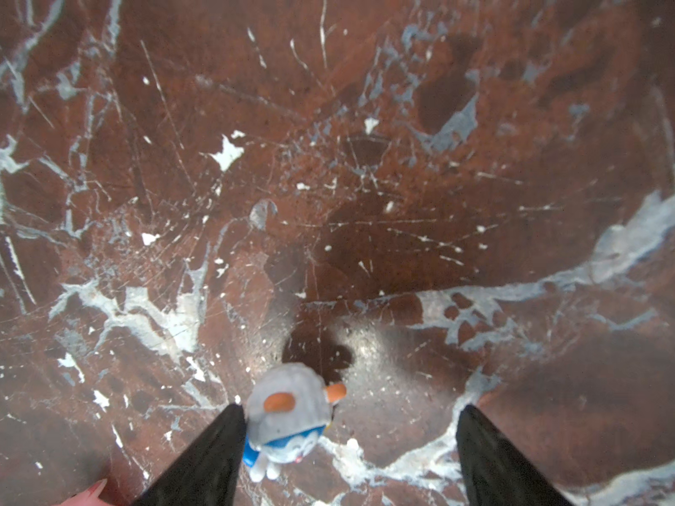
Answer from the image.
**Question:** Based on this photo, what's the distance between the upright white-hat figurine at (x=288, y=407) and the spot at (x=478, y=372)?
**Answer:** Somewhere around 69 millimetres.

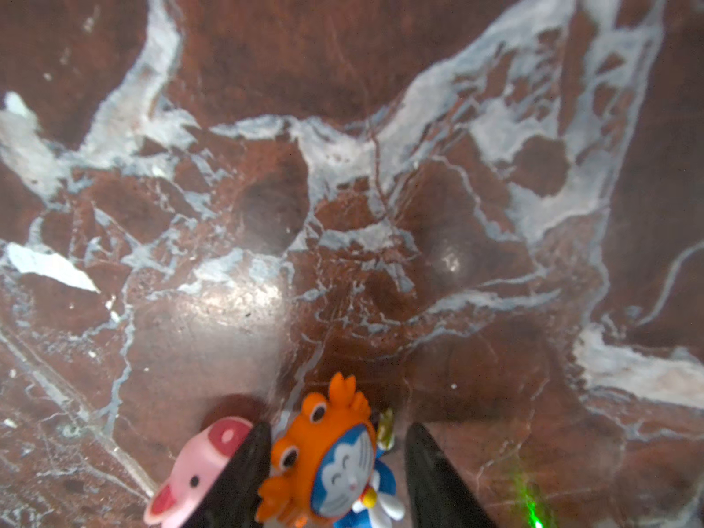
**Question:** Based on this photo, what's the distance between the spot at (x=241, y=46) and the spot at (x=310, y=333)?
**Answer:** Somewhere around 72 millimetres.

